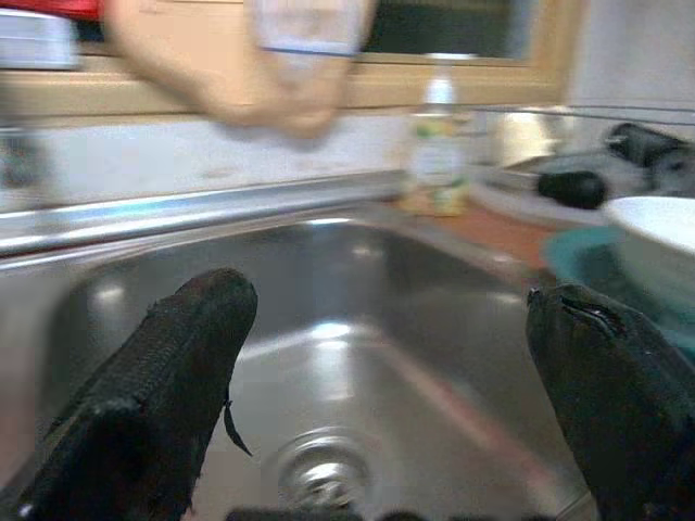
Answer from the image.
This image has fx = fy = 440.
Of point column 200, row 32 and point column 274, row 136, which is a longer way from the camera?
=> point column 274, row 136
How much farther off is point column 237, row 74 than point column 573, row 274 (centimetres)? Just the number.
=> 18.2
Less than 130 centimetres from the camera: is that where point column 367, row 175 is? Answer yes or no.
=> Yes.
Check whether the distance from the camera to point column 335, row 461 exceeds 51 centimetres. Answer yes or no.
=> No.
